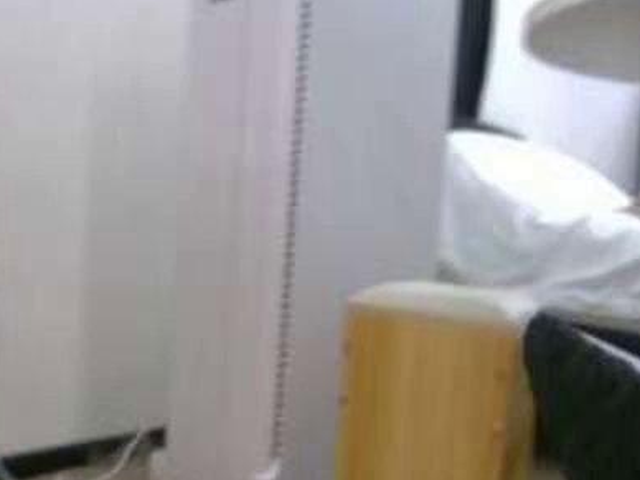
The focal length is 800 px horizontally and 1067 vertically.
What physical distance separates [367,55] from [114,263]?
2.332 ft

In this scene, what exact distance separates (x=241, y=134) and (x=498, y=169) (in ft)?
4.126

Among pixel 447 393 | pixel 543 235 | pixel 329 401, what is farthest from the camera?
pixel 543 235

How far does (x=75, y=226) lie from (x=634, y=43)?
1124mm

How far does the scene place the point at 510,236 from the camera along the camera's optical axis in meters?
2.470

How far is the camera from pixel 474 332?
3.864 ft

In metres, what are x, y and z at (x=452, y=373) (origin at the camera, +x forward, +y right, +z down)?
(1.183, 0.179, 0.143)

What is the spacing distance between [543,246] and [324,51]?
44.66 inches

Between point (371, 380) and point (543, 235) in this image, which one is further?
point (543, 235)

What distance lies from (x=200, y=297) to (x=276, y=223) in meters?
0.207

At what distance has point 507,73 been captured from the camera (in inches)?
142.86

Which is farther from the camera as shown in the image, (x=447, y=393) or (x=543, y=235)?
(x=543, y=235)

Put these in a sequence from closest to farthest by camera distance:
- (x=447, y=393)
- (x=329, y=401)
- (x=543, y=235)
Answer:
(x=447, y=393) < (x=329, y=401) < (x=543, y=235)

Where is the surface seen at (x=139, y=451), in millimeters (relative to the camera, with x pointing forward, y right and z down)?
(1985, -459, 404)

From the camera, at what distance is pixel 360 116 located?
1588 mm

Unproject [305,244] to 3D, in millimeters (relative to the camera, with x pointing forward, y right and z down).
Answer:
(1489, -31, 8)

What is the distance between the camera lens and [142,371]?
1.985m

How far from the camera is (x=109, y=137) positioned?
6.102 ft

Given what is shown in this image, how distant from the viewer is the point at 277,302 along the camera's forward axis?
145.0 centimetres

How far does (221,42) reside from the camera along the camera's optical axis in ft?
5.041

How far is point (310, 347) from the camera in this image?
1523 mm

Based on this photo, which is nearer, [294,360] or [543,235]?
[294,360]

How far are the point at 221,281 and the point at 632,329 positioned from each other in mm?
1229
